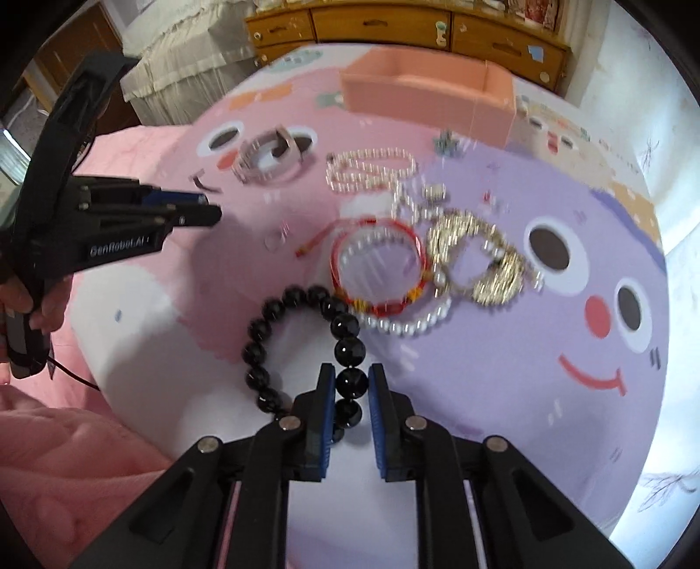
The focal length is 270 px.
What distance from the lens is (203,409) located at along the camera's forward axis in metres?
0.156

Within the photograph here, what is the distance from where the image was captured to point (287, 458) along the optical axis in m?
0.063

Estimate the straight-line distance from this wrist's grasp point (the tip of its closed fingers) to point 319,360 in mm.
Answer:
35

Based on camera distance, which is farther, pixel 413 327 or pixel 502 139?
pixel 502 139

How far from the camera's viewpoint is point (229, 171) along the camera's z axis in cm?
22.9

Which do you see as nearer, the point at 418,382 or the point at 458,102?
the point at 418,382

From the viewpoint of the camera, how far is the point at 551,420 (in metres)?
0.124

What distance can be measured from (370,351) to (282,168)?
6.88 inches

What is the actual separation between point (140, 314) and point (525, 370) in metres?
0.309

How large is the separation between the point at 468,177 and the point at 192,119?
177.6cm

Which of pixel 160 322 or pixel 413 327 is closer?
pixel 413 327

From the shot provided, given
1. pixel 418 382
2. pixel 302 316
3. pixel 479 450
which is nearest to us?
pixel 479 450

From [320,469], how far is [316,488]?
0.101m

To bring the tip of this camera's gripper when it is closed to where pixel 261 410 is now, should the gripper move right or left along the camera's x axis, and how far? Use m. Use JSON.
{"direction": "left", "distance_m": 0.055}

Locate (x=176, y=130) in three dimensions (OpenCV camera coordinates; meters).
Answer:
(-0.509, -0.500, 0.535)

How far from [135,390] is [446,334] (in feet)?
0.828

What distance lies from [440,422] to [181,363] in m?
0.183

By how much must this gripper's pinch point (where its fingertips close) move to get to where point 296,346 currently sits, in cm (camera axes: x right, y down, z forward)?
(-3.5, -0.9, 3.3)

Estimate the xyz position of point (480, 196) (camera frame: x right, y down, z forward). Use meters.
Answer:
(0.101, -0.083, 0.182)

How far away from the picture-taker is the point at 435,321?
15.5cm

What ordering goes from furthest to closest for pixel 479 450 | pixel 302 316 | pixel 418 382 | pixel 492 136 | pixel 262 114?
pixel 262 114 → pixel 492 136 → pixel 302 316 → pixel 418 382 → pixel 479 450

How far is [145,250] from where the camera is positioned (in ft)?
0.350

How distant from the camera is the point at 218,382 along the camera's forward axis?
16.1 cm

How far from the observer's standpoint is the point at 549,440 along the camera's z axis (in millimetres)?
120

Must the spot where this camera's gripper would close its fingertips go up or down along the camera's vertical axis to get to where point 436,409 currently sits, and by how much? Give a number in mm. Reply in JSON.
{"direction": "down", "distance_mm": 25}

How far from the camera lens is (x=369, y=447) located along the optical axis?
138mm

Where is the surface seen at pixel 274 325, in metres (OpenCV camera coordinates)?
(-0.050, 0.016, 0.169)
